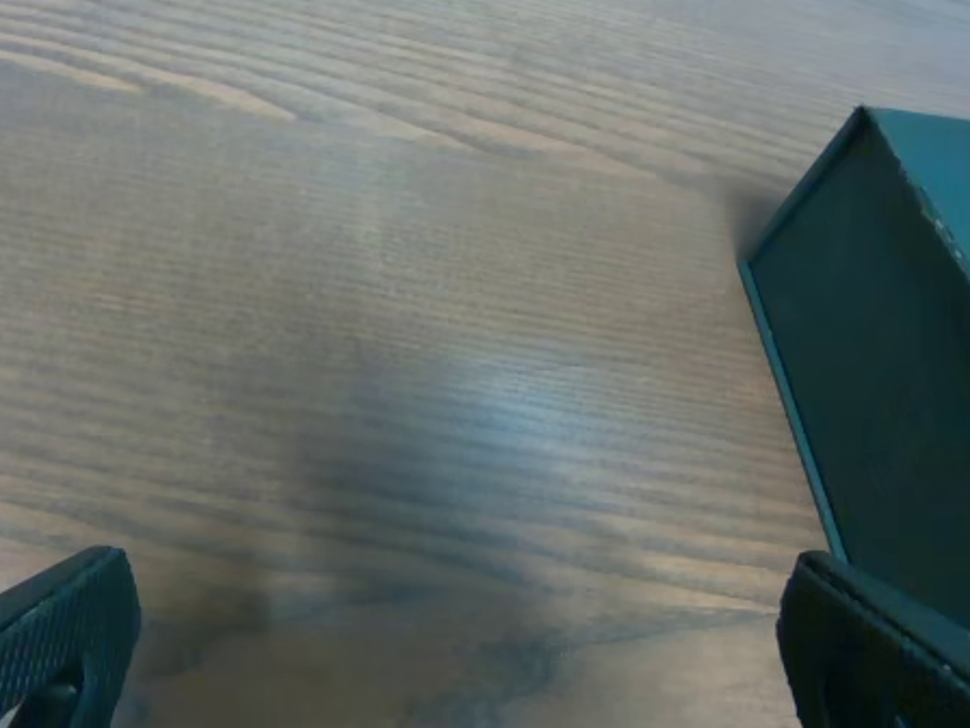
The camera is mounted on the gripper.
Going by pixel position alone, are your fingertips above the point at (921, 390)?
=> No.
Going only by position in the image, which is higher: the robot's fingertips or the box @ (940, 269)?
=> The box @ (940, 269) is higher in the image.
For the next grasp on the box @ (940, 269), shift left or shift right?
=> I'd say right.
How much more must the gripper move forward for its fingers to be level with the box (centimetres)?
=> Around 10.9 cm to go.
